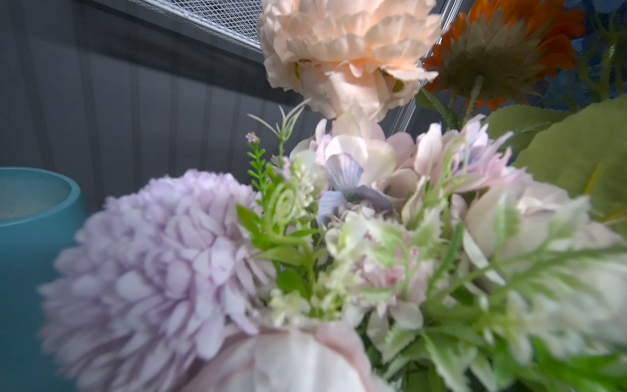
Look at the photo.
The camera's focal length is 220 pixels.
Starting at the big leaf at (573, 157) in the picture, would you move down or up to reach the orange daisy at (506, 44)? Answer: up
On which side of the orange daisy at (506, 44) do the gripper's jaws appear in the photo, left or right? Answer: left
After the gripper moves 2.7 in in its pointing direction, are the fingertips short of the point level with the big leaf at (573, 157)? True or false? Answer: false
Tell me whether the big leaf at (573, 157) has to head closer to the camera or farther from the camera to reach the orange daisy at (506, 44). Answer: farther
